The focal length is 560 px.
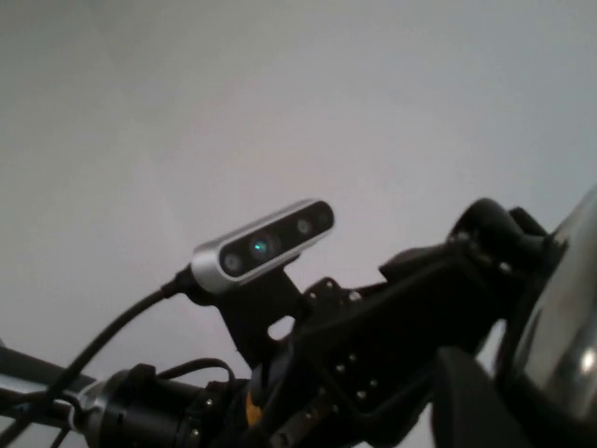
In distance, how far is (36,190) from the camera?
942 millimetres

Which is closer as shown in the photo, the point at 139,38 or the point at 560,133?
the point at 560,133

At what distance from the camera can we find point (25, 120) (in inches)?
37.24

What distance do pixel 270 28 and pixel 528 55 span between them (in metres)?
0.391

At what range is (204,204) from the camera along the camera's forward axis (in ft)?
3.073

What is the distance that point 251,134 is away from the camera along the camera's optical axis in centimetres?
92.6

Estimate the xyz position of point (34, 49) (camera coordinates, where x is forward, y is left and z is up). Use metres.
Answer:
(0.946, 0.434, 0.311)

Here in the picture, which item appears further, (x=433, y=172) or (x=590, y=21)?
(x=433, y=172)

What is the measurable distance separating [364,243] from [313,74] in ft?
0.931

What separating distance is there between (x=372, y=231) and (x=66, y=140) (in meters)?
0.525

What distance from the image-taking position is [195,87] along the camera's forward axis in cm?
92.9

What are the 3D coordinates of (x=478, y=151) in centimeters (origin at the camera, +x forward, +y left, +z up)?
(76.8, -24.5, 11.4)

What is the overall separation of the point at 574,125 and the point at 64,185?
0.756 m

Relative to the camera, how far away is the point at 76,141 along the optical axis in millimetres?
937

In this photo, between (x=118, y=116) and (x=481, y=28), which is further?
(x=118, y=116)

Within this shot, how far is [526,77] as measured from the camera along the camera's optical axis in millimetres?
713

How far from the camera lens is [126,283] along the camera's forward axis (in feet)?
3.021

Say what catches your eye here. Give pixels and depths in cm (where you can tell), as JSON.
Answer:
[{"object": "pale wall", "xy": [234, 104], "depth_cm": 92.4}, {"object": "shiny pot lid", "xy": [569, 318]}]
